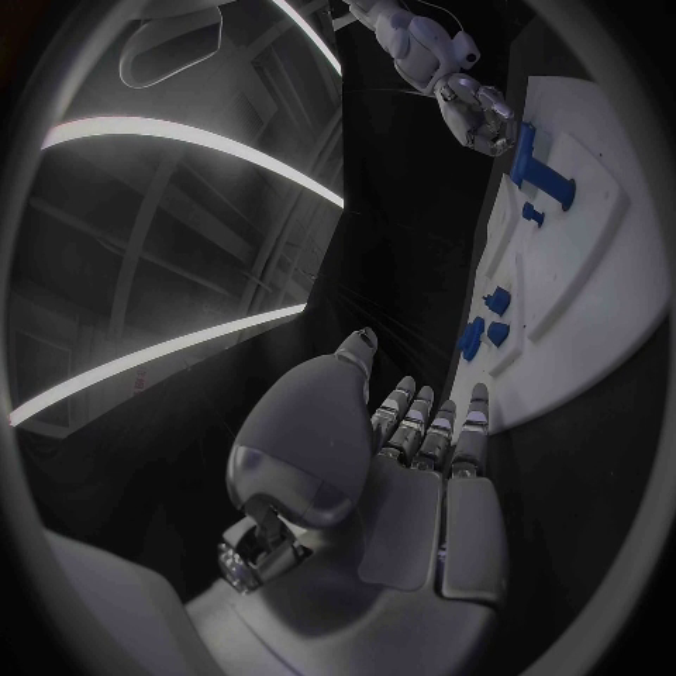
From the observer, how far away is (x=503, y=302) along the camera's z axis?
144 mm
